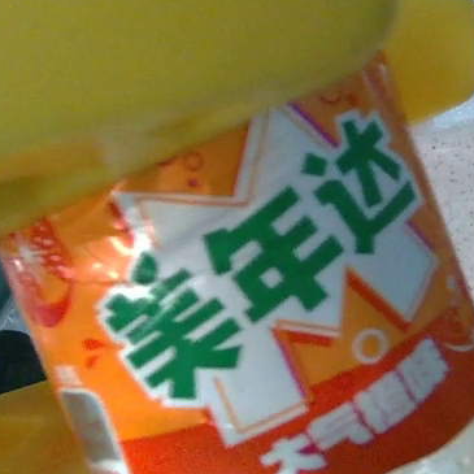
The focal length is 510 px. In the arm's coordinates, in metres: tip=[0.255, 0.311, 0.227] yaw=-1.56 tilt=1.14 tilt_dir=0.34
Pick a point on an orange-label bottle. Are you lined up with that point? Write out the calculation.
Orange-label bottle: pixel (252, 317)
Going straight down, the gripper lands at: (309, 388)
Gap right in the picture ≈ 0.018 m (measured in the arm's xy plane; from this camera angle, the point appears left of the landing spot)
Gap up in the picture ≈ 0.000 m
Picture right, in the arm's axes = (cos(yaw), sin(yaw)) = (cos(-1.56), sin(-1.56)) = (0.011, -1.000)
Picture up, in the arm's axes = (-sin(yaw), cos(yaw)) = (1.000, 0.011)
Move = gap right × picture right + gap up × picture up = 0.018 × (0.011, -1.000) + 0.000 × (1.000, 0.011) = (0.000, -0.018) m
Target = tip + move = (0.255, 0.311) + (0.000, -0.018) = (0.255, 0.293) m
Length of the move = √(0.000² + (-0.018)²) = 0.018 m
Lined up (within 0.02 m)? 0.018 < 0.02, so yes
